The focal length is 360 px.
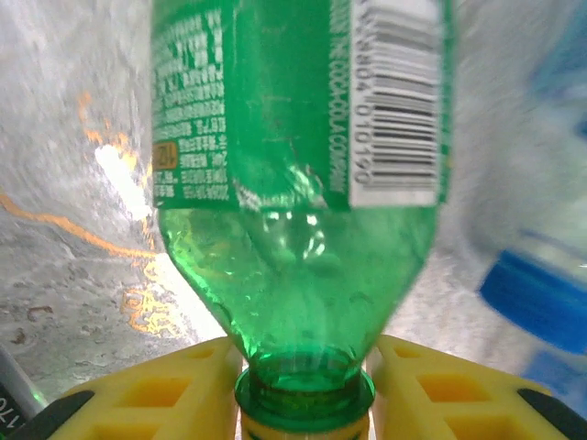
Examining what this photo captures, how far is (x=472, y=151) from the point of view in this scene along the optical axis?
0.409 feet

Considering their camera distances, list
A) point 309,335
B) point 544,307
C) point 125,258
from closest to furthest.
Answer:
point 309,335
point 544,307
point 125,258

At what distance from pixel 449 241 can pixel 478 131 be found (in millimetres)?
40

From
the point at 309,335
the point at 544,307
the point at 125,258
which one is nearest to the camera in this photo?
the point at 309,335

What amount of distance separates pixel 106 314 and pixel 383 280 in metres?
0.11

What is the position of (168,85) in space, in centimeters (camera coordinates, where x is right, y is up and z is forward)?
(-2.3, 2.4, 6.3)

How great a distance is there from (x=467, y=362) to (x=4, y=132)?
0.471ft

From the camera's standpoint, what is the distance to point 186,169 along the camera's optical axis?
0.06m

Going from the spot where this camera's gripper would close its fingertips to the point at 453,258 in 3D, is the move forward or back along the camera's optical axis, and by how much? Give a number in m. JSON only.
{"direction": "forward", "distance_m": 0.041}

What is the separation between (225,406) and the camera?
7.5cm

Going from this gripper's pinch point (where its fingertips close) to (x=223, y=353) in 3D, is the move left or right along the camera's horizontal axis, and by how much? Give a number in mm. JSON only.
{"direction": "left", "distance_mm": 18}

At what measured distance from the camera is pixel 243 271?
6.1 cm

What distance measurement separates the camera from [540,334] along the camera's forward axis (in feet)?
0.34

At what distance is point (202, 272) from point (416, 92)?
1.91 inches

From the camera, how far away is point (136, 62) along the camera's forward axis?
110mm

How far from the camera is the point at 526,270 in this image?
0.340ft

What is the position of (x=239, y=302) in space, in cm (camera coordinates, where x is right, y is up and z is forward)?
(-1.0, -1.4, 6.3)

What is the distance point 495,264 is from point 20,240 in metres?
0.16

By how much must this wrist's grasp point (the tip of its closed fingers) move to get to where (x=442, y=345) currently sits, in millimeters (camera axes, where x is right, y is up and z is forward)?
(56, -15, 50)

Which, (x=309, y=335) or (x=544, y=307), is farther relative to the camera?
(x=544, y=307)

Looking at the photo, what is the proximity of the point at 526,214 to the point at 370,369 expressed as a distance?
8.9 cm

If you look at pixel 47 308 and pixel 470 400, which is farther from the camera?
pixel 47 308

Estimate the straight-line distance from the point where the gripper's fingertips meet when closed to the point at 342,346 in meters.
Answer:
0.03

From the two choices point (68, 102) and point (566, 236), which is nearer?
point (68, 102)

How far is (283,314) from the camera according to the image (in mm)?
61

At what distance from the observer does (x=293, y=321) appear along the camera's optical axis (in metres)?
0.06

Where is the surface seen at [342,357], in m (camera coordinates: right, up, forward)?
(0.008, -0.024, 0.063)
